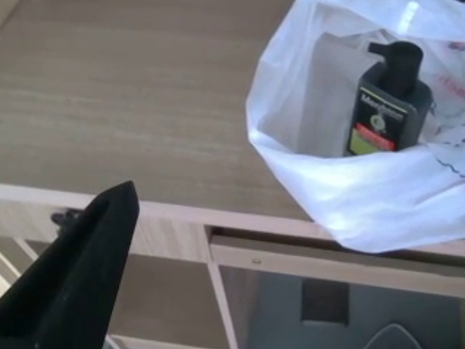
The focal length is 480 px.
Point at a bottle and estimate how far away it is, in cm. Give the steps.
Pixel: (394, 103)
Edge pixels: (356, 94), (432, 108)
Size in pixels = sqrt((432 - 356)^2 + (108 - 94)^2) = 77 px
Physical size: about 6.9 cm
Depth = focal length * physical size / size in pixels = 480 * 6.9 / 77 = 43.0 cm
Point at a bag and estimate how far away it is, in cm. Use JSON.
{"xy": [391, 199], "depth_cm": 40.0}
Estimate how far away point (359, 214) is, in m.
0.40
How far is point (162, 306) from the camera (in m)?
1.02
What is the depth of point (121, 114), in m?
0.54
